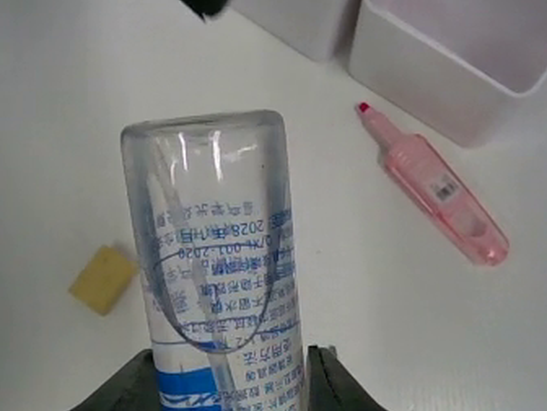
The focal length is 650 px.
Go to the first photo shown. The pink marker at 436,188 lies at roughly 0.352m from the camera.
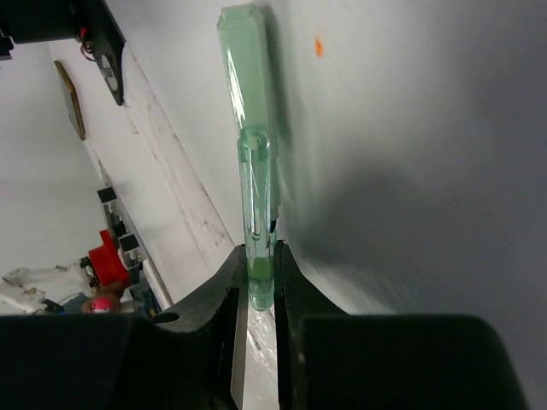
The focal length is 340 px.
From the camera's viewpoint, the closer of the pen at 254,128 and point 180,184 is the pen at 254,128.
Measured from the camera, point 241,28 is 0.105m away.
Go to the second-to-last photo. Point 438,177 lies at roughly 0.354m from the camera.
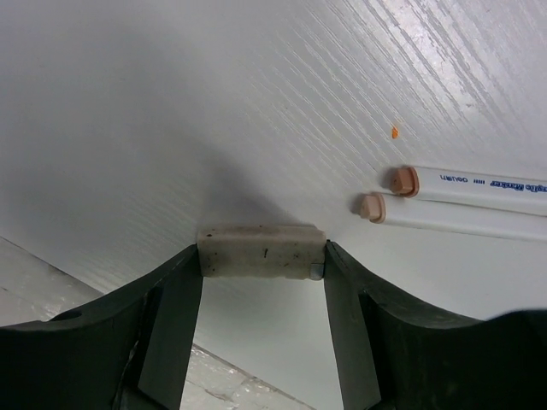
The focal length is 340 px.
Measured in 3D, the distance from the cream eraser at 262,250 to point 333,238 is 0.036m.
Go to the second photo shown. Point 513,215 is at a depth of 0.069m.
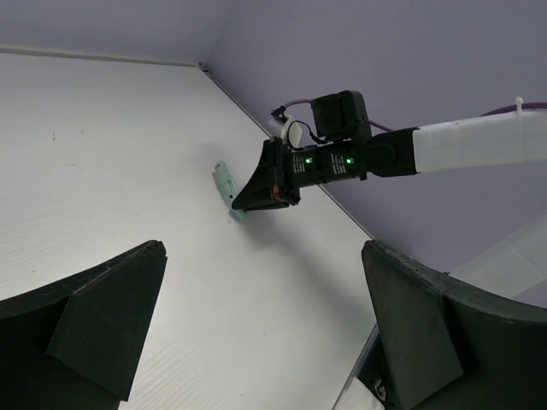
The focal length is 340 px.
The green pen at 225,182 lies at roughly 0.564m from the camera.
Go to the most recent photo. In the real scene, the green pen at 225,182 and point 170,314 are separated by 0.253m, point to point.
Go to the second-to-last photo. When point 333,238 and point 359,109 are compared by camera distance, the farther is point 333,238.
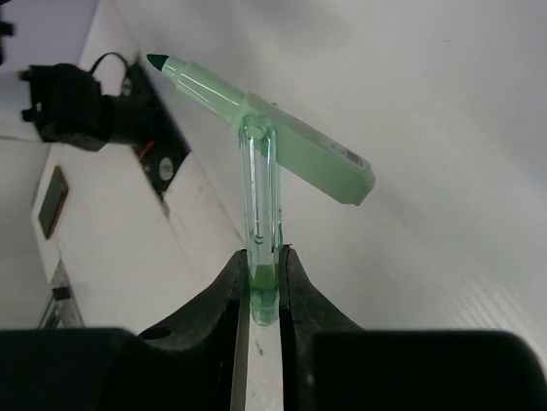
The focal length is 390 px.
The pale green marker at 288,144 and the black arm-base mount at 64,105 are 0.388m apart.
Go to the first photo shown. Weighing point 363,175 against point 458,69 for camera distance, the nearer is point 458,69.
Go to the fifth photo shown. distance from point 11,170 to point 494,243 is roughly 1.000m
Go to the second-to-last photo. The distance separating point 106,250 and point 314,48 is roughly 0.613m.
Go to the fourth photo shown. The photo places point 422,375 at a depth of 0.092m.
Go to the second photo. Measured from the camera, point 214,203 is 0.222m away.
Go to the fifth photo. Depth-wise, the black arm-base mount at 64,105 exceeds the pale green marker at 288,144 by 0.299m.
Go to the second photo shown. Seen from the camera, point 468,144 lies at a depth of 0.072m.
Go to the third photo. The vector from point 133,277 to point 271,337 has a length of 0.077m.
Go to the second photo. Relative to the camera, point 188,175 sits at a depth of 0.245m.
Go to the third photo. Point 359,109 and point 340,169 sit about 0.025m from each other.
